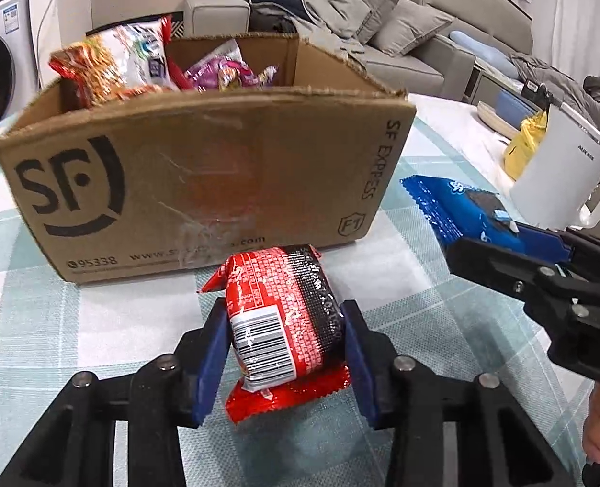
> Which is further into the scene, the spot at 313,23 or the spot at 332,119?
The spot at 313,23
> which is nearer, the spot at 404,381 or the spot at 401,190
The spot at 404,381
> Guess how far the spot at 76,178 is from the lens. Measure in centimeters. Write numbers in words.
Nine centimetres
